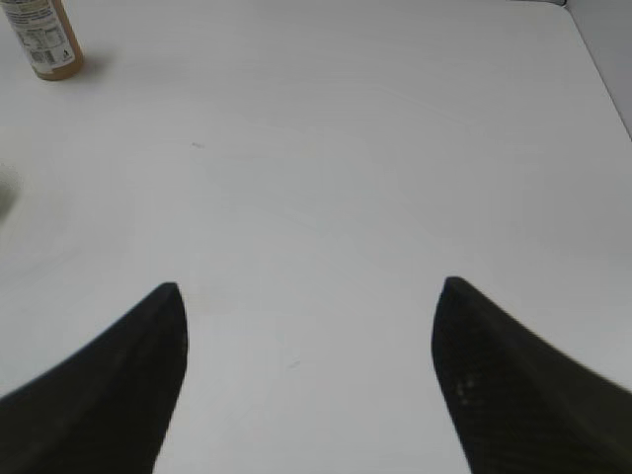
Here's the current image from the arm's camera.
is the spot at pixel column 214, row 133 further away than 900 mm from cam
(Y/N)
N
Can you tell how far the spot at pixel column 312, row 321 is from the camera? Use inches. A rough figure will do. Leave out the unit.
13
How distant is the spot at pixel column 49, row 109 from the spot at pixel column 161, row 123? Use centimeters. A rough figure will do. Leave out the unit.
11
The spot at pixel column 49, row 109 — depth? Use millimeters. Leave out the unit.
471
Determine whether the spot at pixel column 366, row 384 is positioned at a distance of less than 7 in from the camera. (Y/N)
N
